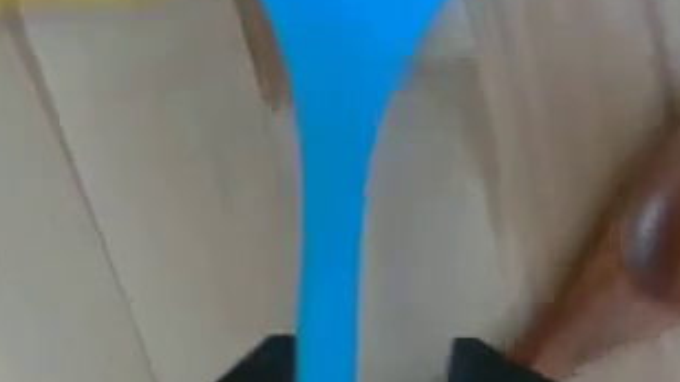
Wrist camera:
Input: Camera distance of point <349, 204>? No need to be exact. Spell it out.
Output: twelve centimetres
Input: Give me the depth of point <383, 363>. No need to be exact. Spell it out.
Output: sixteen centimetres
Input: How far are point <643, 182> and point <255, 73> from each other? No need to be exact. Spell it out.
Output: eight centimetres
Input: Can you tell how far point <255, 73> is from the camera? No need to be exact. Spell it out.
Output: fifteen centimetres
